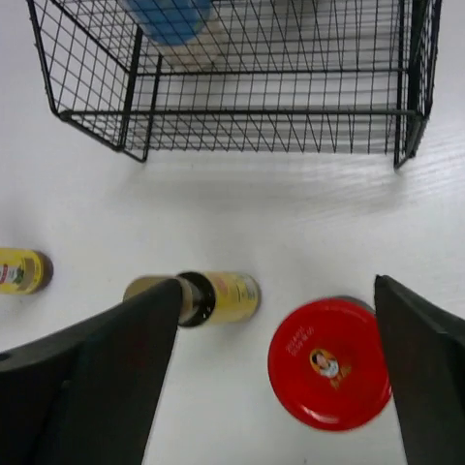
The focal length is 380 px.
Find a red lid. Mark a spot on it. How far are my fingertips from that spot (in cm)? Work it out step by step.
Where the fingertips would meet: at (277, 285), depth ≈ 14.9 cm
Red lid: at (325, 365), depth ≈ 19.0 cm
Forward = object depth - fingertip depth = 19.0 - 14.9 = 4.1 cm
Right of the fingertips ≈ 2.3 cm
Down from the fingertips ≈ 4.6 cm
Total distance = √(forward² + right² + down²) = √(4.1² + 2.3² + 4.6²) = 6.6 cm
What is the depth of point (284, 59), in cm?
36.5
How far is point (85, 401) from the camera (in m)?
0.080
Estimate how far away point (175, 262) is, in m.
0.356
